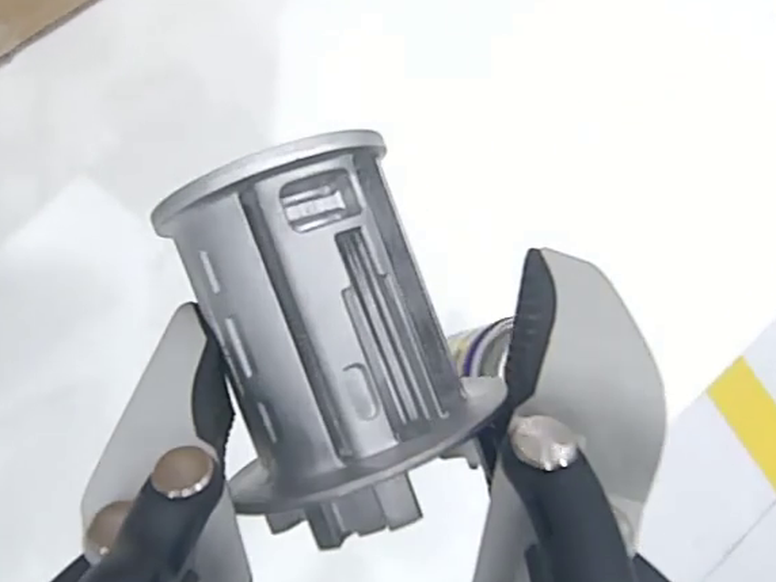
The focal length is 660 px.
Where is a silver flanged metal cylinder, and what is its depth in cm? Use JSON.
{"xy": [292, 246], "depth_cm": 10.5}
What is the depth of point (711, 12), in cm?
37.8
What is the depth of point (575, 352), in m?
0.103
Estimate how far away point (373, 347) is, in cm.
10.7
